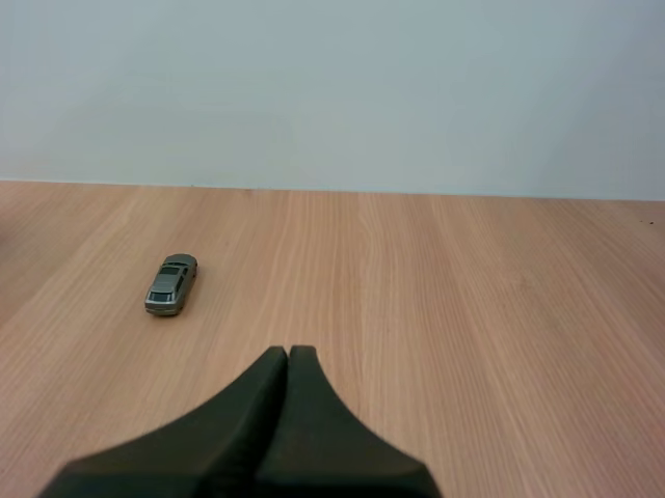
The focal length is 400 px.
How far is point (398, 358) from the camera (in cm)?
28.0
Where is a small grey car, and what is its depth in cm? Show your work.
Pixel: (169, 289)
Edges: (155, 278), (188, 291)
Size in pixels = √((188 - 155)² + (291 - 278)²) = 35 px
Real size ≈ 2.6 cm
Distance from the camera = focal length · real size / size in pixels = 400 · 2.6 / 35 = 29.7 cm
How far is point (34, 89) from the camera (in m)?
0.426
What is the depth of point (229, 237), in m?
0.402
